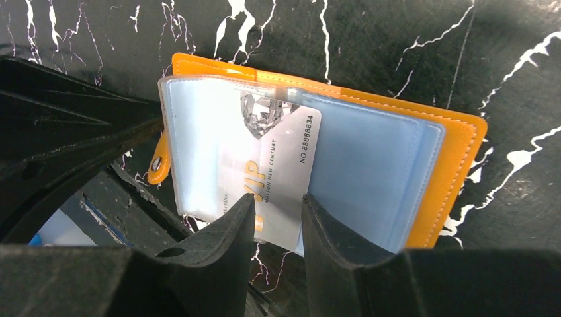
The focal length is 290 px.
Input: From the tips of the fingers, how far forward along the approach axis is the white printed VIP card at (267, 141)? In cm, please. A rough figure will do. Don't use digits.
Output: Two centimetres
